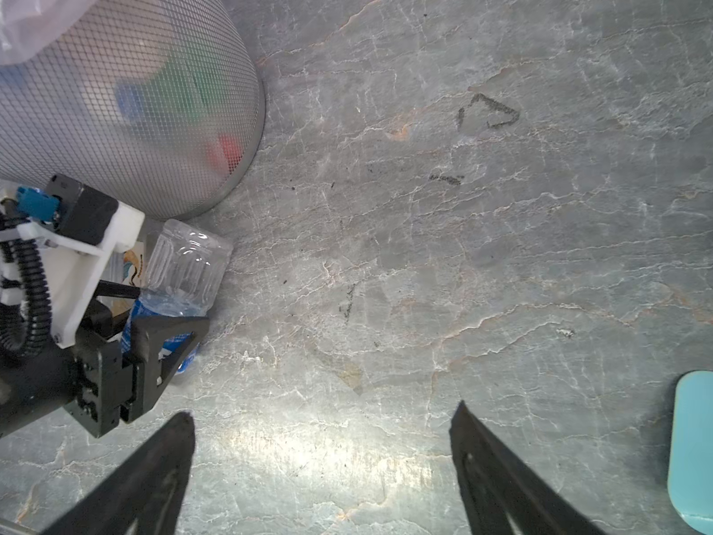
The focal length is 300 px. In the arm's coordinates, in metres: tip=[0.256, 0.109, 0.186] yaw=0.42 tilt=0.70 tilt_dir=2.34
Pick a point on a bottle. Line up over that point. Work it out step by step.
Bottle: pixel (190, 255)
Where the gripper would land: (375, 357)
Error right in the picture ≈ -0.174 m
Error up in the picture ≈ 0.089 m
Picture right, in the arm's axes = (cos(yaw), sin(yaw)) = (cos(0.42), sin(0.42)) = (0.913, 0.408)
Picture up, in the arm's axes = (-sin(yaw), cos(yaw)) = (-0.408, 0.913)
Move = error right * picture right + error up * picture up = -0.174 * (0.913, 0.408) + 0.089 * (-0.408, 0.913) = (-0.195, 0.010) m
Target = tip + move = (0.256, 0.109) + (-0.195, 0.010) = (0.061, 0.119) m
Length of the move = sqrt((-0.195)^2 + 0.010^2) = 0.195 m
Lined up before the move (within 0.02 m)? 0.195 >= 0.02, so no
